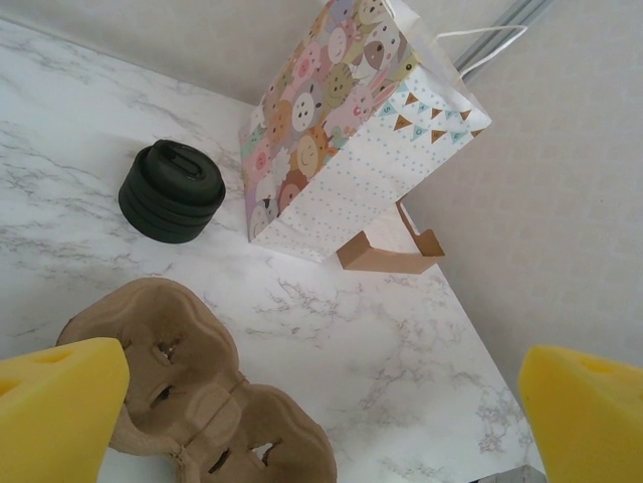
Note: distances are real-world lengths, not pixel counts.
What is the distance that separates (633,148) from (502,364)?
425 millimetres

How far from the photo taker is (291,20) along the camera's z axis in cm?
57.6

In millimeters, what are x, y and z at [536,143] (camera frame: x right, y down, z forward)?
(397, -177, 719)

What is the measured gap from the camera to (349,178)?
1.311 ft

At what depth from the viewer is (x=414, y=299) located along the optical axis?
0.631m

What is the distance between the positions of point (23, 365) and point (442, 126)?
0.369 metres

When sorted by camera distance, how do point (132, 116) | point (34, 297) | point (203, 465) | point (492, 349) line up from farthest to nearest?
point (492, 349) → point (132, 116) → point (34, 297) → point (203, 465)

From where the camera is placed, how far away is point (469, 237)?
79.8 cm

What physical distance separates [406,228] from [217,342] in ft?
1.626

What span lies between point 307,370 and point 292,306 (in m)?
0.075

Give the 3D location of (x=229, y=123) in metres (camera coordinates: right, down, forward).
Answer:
(-0.134, -0.172, 0.582)

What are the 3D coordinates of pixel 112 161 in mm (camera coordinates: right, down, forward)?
(-214, -80, 401)

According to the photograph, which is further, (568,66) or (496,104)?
(496,104)

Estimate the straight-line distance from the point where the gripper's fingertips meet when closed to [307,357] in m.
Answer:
0.339

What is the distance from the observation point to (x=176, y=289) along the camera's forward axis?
29.6 centimetres

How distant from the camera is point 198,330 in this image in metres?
0.294

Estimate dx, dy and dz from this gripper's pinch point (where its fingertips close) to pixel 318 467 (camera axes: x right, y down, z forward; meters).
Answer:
(-0.002, 0.142, 0.200)

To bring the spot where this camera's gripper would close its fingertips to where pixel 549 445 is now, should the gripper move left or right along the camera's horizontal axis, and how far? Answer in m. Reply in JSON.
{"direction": "right", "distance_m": 0.048}

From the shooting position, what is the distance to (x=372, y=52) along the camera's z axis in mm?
359

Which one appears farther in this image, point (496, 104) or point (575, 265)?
point (496, 104)

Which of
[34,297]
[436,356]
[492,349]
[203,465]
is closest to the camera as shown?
[203,465]

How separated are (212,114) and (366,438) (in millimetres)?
466

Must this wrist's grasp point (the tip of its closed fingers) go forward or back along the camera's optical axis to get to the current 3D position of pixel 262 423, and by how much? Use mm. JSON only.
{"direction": "forward", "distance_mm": 207}

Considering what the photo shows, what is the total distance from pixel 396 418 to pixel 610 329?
0.426m

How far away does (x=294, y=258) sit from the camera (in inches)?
19.72

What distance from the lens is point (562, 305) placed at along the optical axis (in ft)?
2.229
